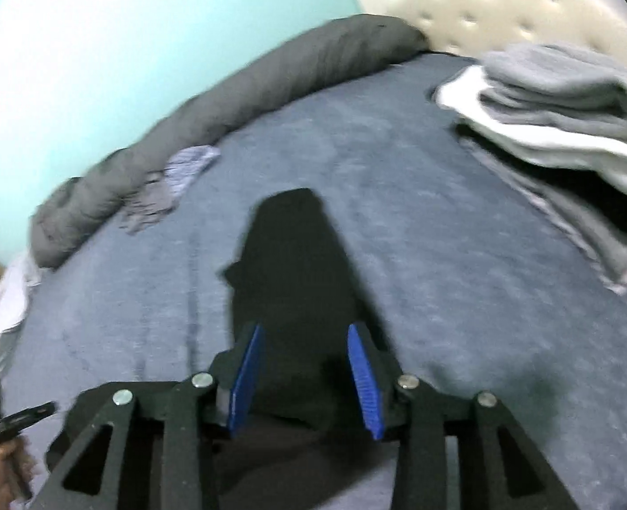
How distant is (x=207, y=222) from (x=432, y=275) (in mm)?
415

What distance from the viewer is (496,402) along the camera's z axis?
0.061 m

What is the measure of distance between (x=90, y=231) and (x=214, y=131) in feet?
1.923

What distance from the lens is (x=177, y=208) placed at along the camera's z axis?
0.604 metres

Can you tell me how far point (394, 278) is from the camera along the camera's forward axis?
0.292 meters

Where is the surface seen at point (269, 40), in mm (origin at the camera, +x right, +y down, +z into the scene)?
(-172, -887, 856)

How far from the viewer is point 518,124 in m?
0.214

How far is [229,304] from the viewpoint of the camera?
0.336 m

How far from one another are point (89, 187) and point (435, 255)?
105.7cm

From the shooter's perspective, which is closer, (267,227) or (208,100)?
(267,227)

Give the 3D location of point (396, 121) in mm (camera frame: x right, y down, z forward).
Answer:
(173, -277, 499)

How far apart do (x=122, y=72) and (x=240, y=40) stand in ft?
1.696

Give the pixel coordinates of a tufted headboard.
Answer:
(504,5)

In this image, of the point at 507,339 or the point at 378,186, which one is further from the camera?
the point at 378,186

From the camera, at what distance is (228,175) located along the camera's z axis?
60.7 centimetres

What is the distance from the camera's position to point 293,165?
0.526 metres

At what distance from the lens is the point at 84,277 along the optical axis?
0.600 metres
